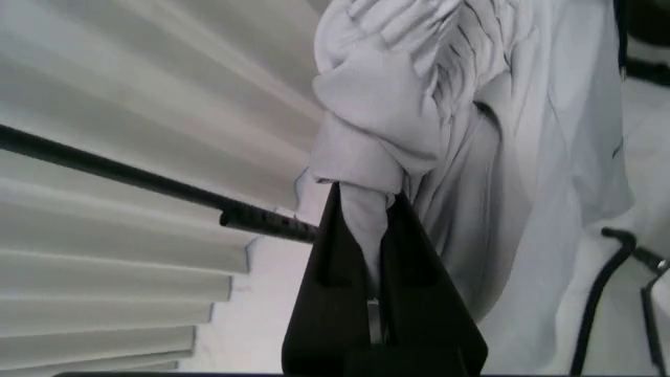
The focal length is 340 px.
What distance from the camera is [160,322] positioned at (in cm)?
142.6

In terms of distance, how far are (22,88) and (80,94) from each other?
4.38 inches

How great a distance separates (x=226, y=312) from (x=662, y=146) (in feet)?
5.266

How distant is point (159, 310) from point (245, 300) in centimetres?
34.5

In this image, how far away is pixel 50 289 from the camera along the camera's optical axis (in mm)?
1072

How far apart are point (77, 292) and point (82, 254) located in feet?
0.514

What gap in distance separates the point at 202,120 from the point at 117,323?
0.864 metres

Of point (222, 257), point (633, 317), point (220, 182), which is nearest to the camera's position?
point (633, 317)

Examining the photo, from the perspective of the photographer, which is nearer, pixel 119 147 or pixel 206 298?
pixel 119 147

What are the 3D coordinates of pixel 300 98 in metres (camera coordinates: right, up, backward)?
(-0.113, 0.322, -1.202)

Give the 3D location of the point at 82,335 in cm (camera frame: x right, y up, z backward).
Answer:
(-93.9, -54.5, -126.0)

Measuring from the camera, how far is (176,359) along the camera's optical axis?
1.588 meters

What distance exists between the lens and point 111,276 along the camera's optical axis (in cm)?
118.5

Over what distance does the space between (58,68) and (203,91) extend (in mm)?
352

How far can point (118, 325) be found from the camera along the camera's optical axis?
130.9cm

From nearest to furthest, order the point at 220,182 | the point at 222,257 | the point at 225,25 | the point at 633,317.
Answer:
the point at 633,317
the point at 225,25
the point at 220,182
the point at 222,257

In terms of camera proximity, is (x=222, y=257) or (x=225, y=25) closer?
(x=225, y=25)

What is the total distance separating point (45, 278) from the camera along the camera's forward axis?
105.2cm

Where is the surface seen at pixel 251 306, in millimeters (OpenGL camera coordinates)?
(-347, -498, -1455)

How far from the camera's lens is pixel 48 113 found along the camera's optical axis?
84.6 cm

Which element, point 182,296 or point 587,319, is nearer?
point 587,319

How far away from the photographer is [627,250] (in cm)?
76.5

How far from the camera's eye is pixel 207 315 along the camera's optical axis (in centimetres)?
158.6
